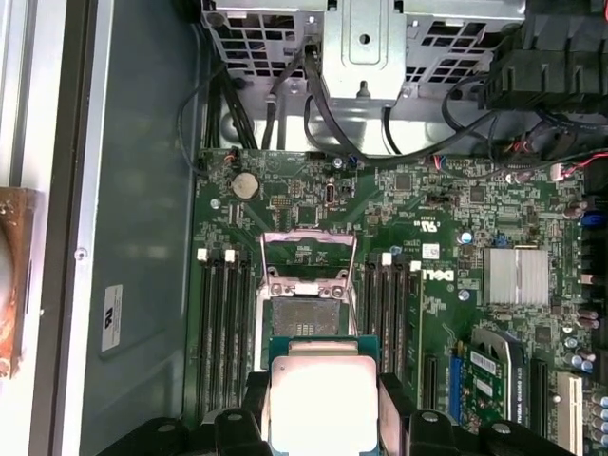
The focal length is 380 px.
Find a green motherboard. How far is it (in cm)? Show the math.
Location: (427, 227)
Edge pixels: (189, 286), (578, 302)
Span in the image = sqrt((578 - 189)**2 + (302 - 286)**2) = 389 px
Actual span ~ 29.9 cm
Depth = focal length * actual span / span in the image = 380 * 29.9 / 389 = 29.2 cm
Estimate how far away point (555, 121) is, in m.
0.24
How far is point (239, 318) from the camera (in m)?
0.29
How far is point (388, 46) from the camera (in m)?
0.22
